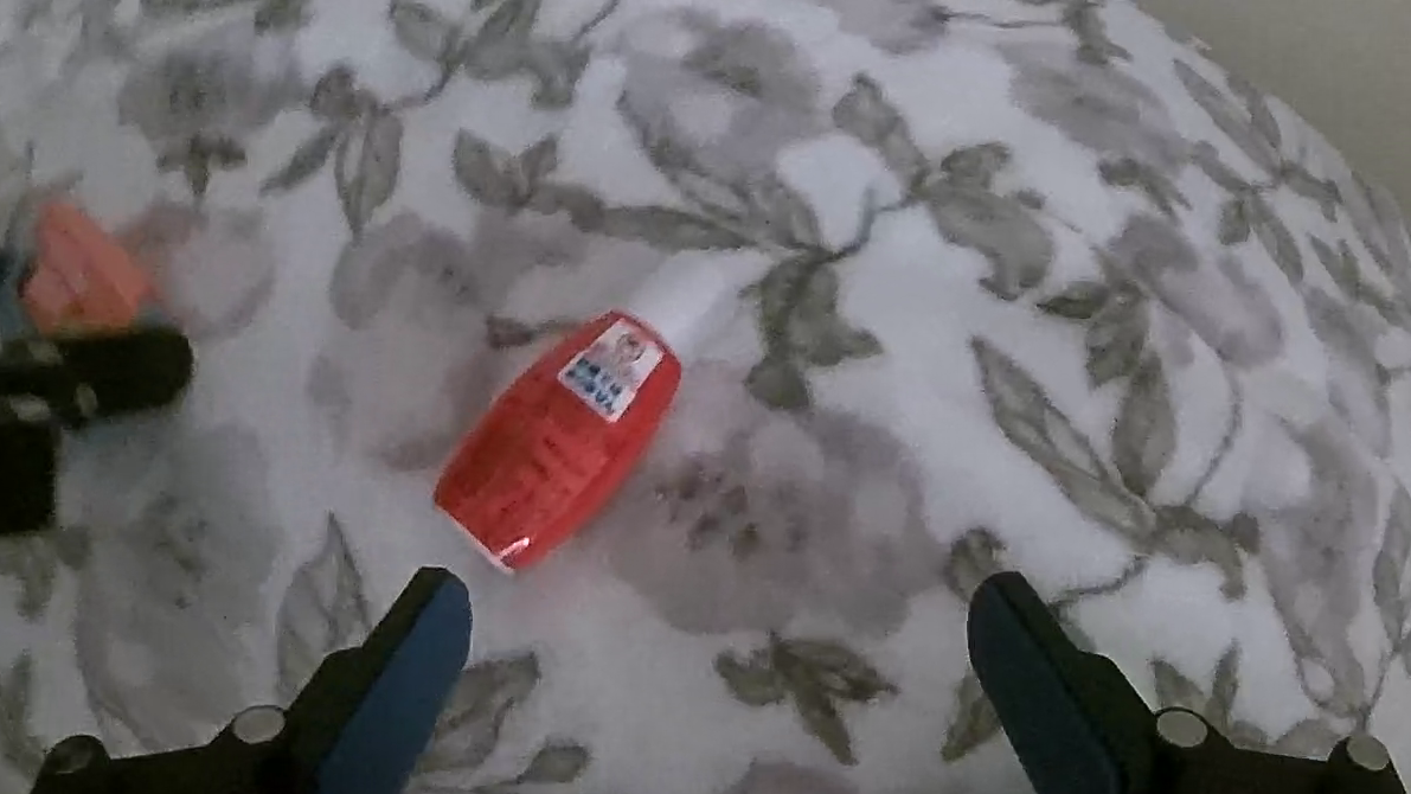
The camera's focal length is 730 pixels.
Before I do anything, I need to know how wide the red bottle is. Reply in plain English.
The estimated width of the red bottle is 2.5 cm.

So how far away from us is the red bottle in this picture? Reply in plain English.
The red bottle appears at a camera distance of 12.7 cm.

